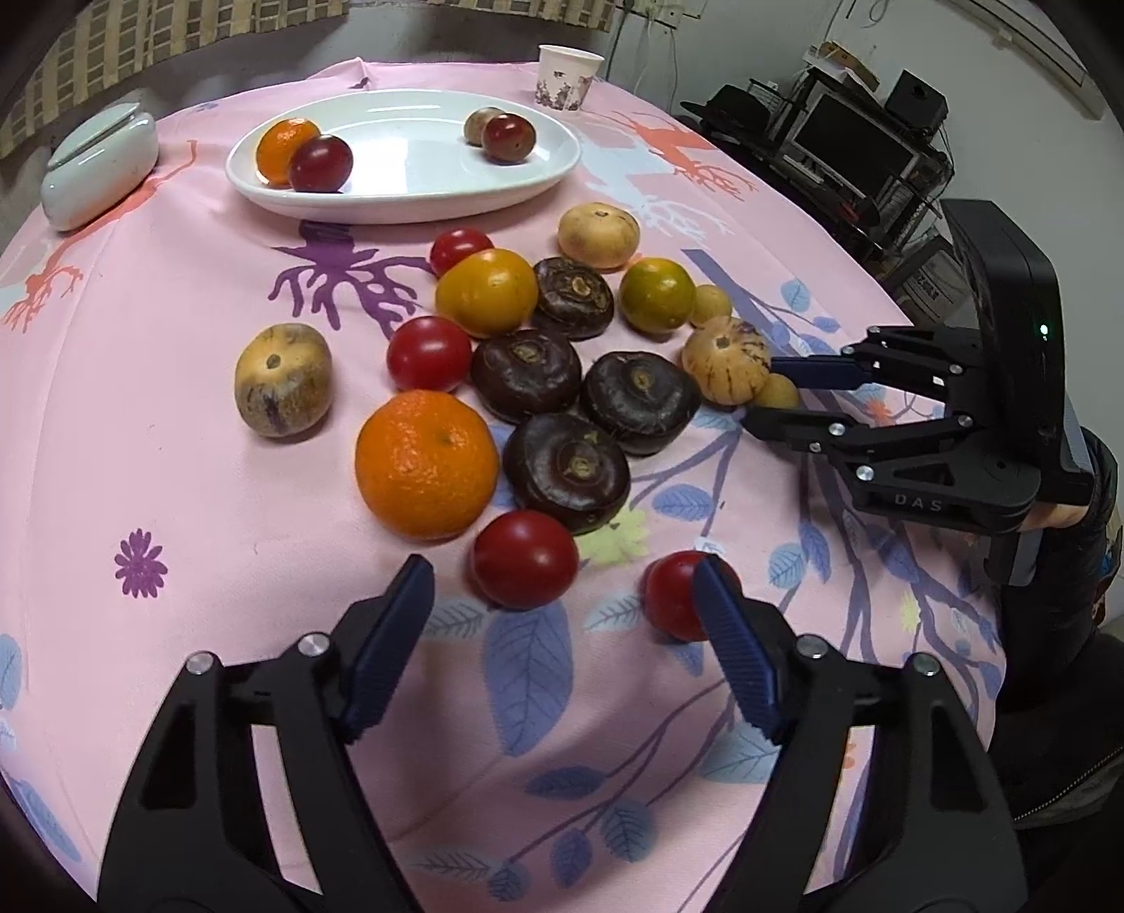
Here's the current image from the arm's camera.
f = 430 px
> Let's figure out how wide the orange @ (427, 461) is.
Maybe 43 mm.
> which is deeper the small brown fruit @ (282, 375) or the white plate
It would be the white plate.
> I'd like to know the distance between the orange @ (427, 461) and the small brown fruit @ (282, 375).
Just about 62 mm.
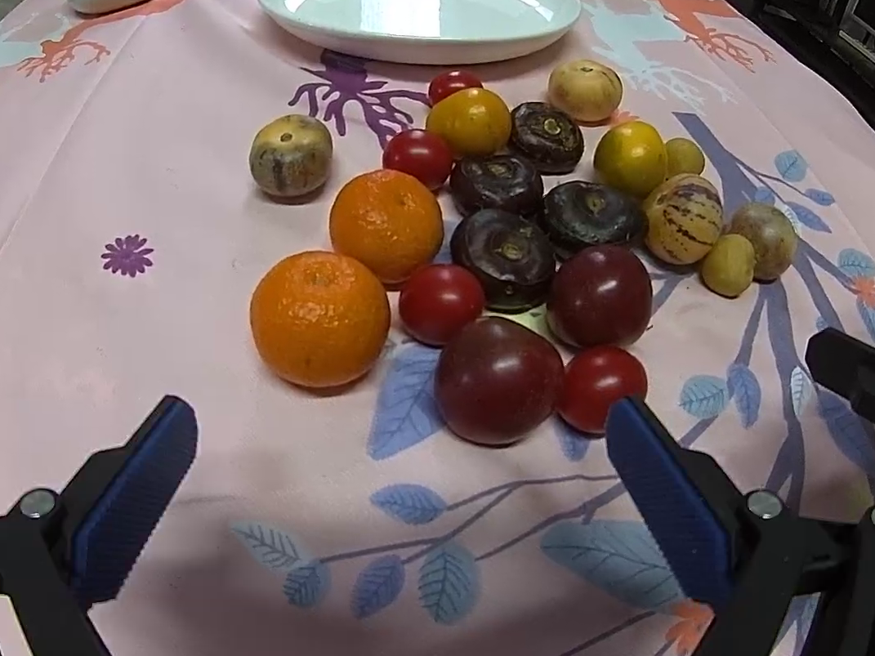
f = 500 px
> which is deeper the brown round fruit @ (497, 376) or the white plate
It would be the white plate.
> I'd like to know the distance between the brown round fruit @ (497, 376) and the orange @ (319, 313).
Just about 56 mm.
